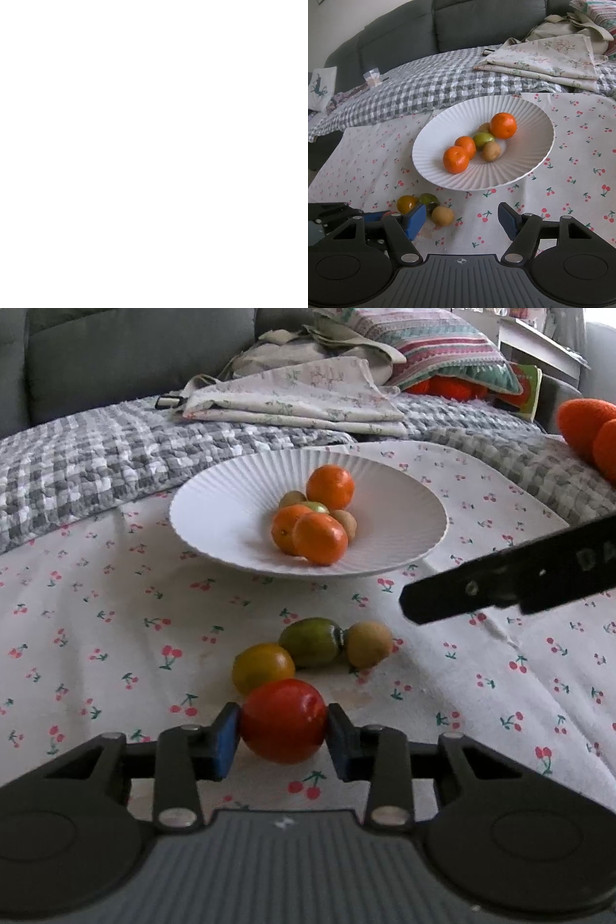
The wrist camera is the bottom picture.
Input: Would the yellow-orange fruit @ column 263, row 668 be farther from the viewpoint than the point at column 260, row 360? Yes or no?
Output: no
Input: I need to know which is nearer the camera, the green fruit @ column 312, row 641 or the white ribbed plate @ column 210, row 514.
Output: the green fruit
Input: I'm trying to tell which is farther from the camera, the cherry-print cloth @ column 46, row 669 or the glossy red fruit @ column 283, row 720.
Output: the cherry-print cloth
Input: Estimate the distance between the camera and the tan fruit @ column 368, row 645. [m]
Output: about 0.191 metres
Input: distance camera the point at column 52, row 538
[m]
Output: about 0.289 metres
Input: If you measured straight from the tan fruit @ column 368, row 645 to the cherry-print cloth @ column 46, row 669 with a ruler, what would you get in m?
Output: about 0.203 metres
Input: Which of these is closer to the viewer: the point at column 550, row 583 or the point at column 359, row 710?
Output: the point at column 550, row 583
Input: Judging from the image, how far is the point at column 359, row 710 from the point at column 260, row 360 in m?
Output: about 0.670 metres
